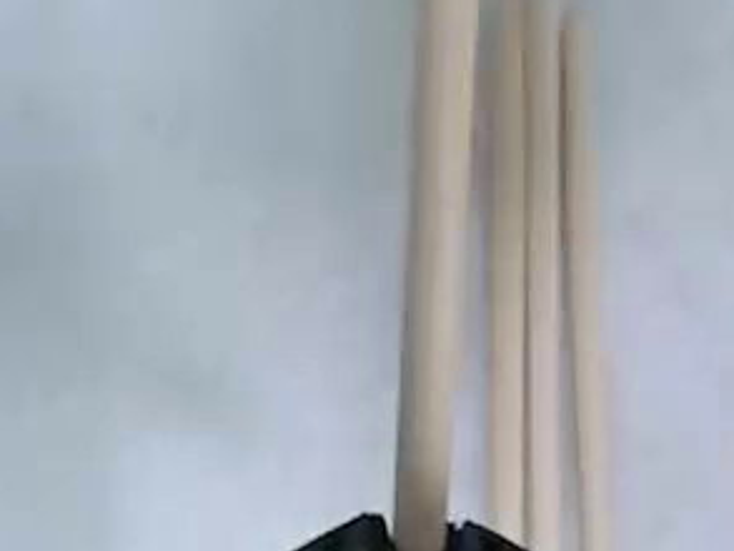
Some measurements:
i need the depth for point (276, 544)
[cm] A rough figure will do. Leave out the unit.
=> 19
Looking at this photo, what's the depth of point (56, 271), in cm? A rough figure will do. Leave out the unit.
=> 18
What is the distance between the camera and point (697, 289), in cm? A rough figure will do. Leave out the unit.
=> 19
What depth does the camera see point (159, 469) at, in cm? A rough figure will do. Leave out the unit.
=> 18
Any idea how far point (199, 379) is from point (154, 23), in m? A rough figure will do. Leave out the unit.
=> 0.06
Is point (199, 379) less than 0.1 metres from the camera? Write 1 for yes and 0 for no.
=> 0
